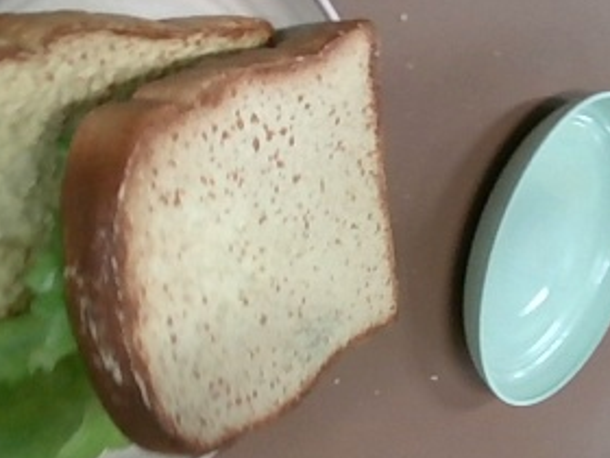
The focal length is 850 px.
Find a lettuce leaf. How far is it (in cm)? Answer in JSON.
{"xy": [14, 408], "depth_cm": 24.7}
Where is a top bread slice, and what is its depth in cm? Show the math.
Pixel: (223, 199)
Opposite edges: (213, 62), (244, 431)
Span in the image = √((244 - 213)² + (431 - 62)²) = 370 px
Actual span ≈ 11.3 cm
Depth = focal length · actual span / span in the image = 850 · 11.3 / 370 = 26.0 cm
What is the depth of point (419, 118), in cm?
41.5
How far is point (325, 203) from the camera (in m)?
0.28
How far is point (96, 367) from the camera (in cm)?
22.6
